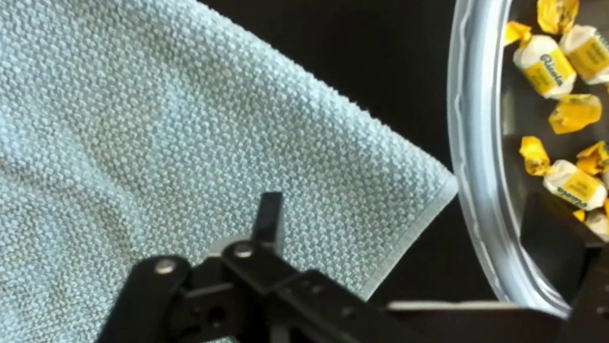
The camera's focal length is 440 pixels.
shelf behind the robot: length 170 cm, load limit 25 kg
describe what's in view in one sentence A light blue cloth lies on a dark surface next to a clear round container of yellow and white wrapped candies, with black gripper parts at the bottom.
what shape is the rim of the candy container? Round, curved
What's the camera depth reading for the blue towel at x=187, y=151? 21.8 cm
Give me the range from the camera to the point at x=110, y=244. 24.5 cm
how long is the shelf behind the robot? 170 cm
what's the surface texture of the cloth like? It has a bumpy, woven texture all over.
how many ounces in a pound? 16 ounces
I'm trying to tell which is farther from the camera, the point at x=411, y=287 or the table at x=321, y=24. the point at x=411, y=287
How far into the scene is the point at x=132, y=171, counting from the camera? 22.6 cm
